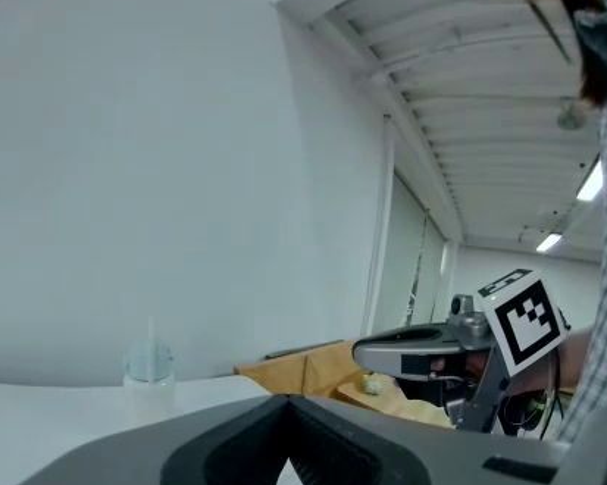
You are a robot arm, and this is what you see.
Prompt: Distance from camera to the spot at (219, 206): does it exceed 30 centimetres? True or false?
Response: true

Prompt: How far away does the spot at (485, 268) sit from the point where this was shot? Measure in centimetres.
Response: approximately 395.0 centimetres

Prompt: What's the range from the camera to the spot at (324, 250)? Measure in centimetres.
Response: approximately 109.6 centimetres

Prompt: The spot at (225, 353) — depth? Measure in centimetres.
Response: approximately 69.5 centimetres

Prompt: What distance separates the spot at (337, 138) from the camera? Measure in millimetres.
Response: approximately 1173 millimetres

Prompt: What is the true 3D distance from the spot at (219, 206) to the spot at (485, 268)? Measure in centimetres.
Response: approximately 521.1 centimetres

